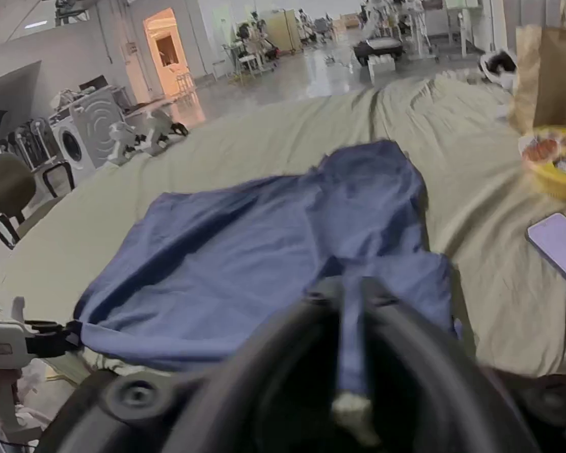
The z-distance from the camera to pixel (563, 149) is 12.0 inches.
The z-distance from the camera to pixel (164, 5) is 222.1 inches.
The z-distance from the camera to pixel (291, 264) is 16.6 inches.
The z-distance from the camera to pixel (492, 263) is 11.6 inches.
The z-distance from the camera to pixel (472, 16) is 104.1 inches.
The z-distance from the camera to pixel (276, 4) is 229.6 inches.
